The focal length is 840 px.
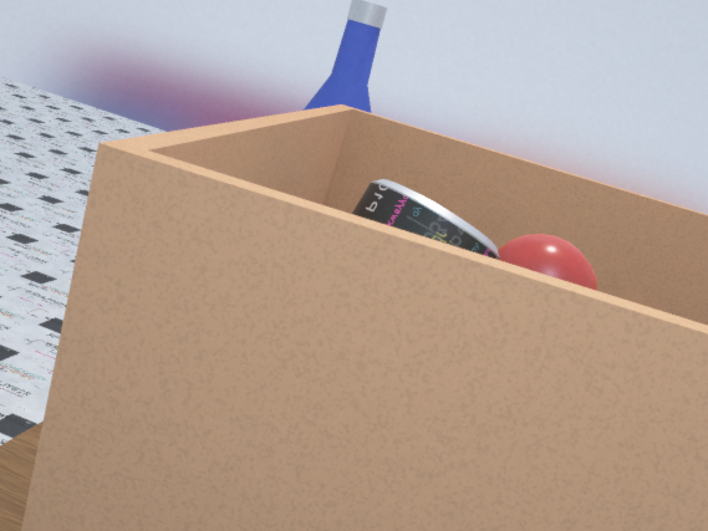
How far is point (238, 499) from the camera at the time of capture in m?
0.294

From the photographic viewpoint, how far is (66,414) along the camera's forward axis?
0.299 meters

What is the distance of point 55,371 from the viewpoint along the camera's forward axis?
296mm

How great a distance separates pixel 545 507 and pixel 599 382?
0.153 ft

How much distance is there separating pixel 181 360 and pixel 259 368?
2.7 centimetres

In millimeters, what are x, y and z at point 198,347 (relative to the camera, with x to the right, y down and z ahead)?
(-52, 28, 284)

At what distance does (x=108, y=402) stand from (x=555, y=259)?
27.9cm

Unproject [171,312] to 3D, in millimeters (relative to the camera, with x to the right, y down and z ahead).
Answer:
(-61, 16, 283)

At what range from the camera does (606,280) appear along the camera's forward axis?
639 mm

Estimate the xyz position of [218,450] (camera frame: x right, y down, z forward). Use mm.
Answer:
(-46, 64, 291)

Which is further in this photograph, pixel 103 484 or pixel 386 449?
pixel 103 484

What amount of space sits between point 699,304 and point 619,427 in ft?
1.337

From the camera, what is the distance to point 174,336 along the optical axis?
0.285m

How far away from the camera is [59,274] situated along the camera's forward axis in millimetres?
2678

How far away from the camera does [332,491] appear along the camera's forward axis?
0.941ft

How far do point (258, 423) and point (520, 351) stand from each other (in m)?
0.092

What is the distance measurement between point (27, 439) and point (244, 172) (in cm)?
22.3

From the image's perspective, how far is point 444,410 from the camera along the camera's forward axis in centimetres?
27.3

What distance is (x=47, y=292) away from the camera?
2513mm
